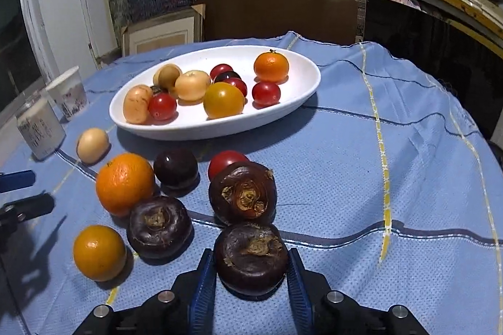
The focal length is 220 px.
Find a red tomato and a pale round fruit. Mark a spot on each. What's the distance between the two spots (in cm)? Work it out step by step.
Red tomato: at (223, 162), depth ≈ 14.4 cm
Pale round fruit: at (92, 144), depth ≈ 18.3 cm
Difference across the image ≈ 14.9 cm
Depth difference = 18.3 - 14.4 = 3.9 cm
Distance = √(difference across the image² + depth difference²) = √(14.9² + 3.9²) = 15.4 cm
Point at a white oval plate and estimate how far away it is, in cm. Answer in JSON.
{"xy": [308, 71], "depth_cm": 23.5}
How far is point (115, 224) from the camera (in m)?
0.150
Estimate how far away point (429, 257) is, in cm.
11.3
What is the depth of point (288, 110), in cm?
18.6
